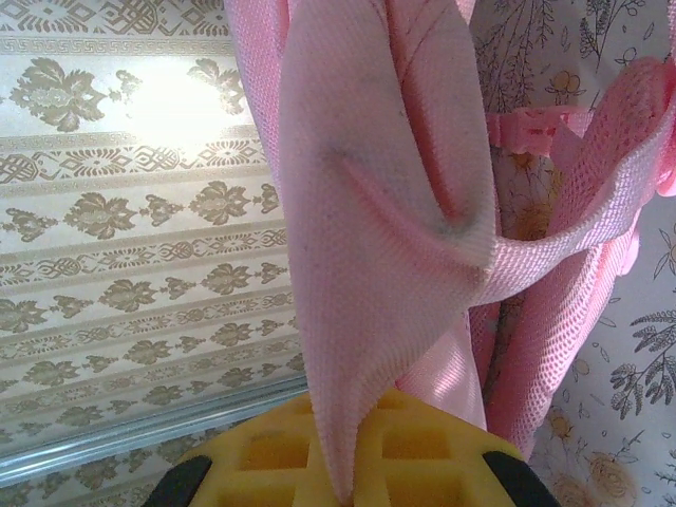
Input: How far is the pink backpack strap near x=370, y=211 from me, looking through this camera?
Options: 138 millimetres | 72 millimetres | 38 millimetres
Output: 72 millimetres
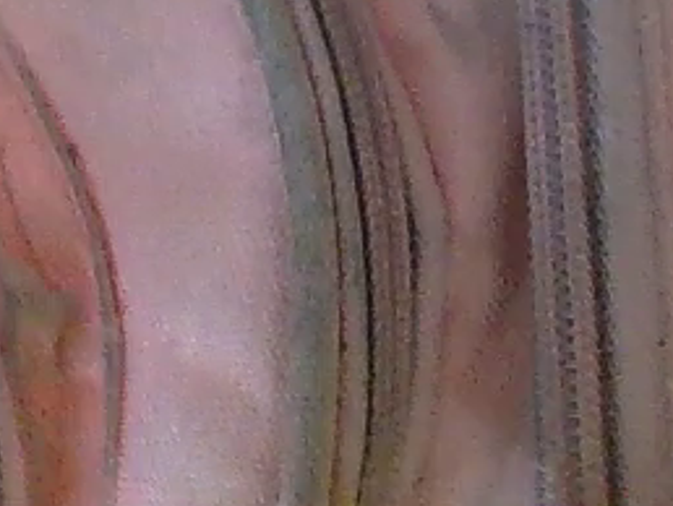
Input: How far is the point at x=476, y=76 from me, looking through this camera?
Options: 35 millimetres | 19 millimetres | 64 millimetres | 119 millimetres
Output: 119 millimetres
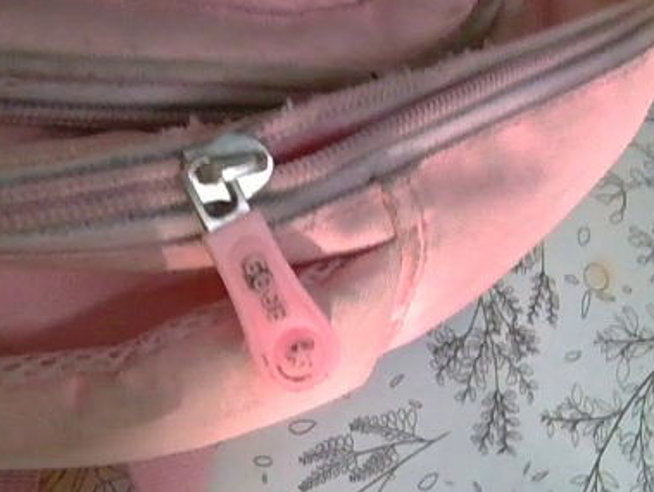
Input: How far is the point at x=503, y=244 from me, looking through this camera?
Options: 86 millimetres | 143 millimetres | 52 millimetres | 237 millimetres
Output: 143 millimetres
